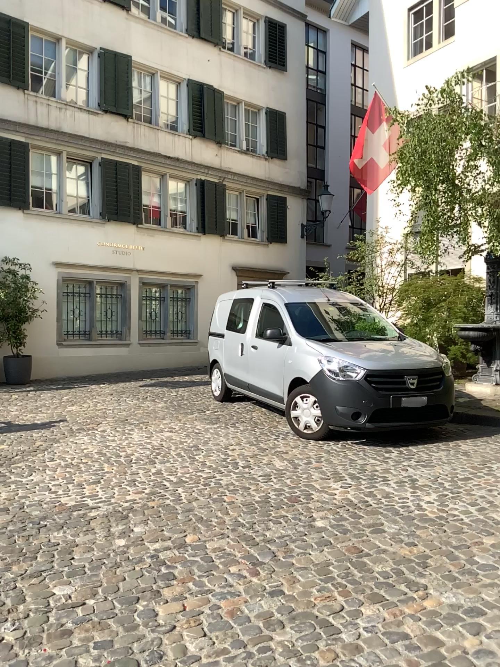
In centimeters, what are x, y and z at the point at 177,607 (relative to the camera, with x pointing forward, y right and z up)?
(265, -35, -132)

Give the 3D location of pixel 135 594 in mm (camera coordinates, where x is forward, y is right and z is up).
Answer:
(2781, -581, -1317)

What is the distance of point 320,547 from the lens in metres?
3.23

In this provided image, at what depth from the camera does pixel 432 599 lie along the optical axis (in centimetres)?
264

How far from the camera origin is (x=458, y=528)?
3412 mm

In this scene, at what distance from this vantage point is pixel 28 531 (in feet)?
11.7

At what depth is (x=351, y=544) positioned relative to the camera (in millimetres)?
3250

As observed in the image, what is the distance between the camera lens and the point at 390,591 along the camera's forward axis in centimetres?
272

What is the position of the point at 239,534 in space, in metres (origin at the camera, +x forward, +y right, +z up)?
(3.45, -0.07, -1.26)

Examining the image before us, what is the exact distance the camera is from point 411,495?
159 inches

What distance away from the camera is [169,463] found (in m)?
4.98

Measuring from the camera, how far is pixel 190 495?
4184mm

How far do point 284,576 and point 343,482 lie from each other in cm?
160

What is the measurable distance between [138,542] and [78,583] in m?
0.54
